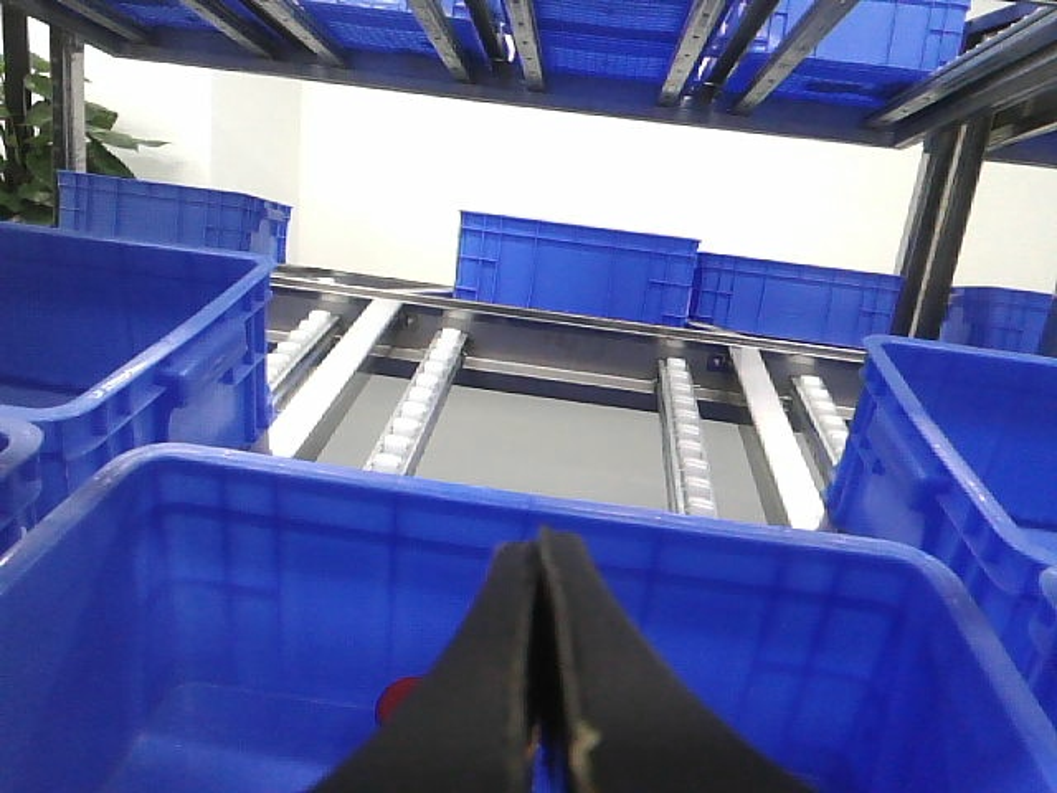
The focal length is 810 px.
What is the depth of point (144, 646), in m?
0.454
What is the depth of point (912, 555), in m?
0.418
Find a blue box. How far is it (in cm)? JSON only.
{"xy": [567, 268], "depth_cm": 147.1}
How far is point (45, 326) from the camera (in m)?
0.775
